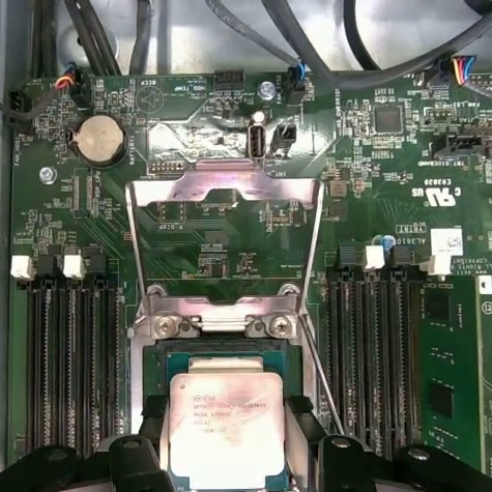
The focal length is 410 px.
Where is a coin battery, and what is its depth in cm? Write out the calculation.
Pixel: (99, 139)
Endpoints: (84, 120), (116, 163)
Size in pixels = √((116 − 84)² + (163 − 120)²) = 54 px
Actual size ≈ 2.2 cm
Depth = focal length × actual size ÷ size in pixels = 410 × 2.2 ÷ 54 = 16.7 cm
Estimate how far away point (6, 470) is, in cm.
9.7
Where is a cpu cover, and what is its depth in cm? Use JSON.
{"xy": [225, 187], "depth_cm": 17.4}
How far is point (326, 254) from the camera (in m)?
0.17
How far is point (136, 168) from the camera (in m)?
0.18
